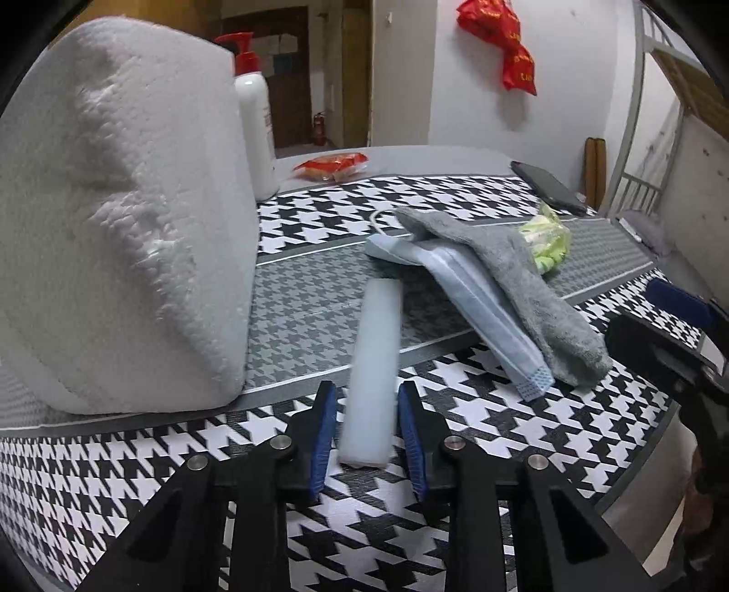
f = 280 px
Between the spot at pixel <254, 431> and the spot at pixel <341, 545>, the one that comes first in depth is the spot at pixel <341, 545>.
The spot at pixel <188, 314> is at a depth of 80 millimetres.
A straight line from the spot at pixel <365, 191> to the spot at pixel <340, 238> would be 99 millimetres long.
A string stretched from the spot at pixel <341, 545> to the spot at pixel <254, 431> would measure 65 millimetres.
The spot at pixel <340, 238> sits 219 millimetres from the camera.
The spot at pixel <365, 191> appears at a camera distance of 283 millimetres.
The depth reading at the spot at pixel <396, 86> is 1185 millimetres.
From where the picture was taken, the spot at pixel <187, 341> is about 83 millimetres away.
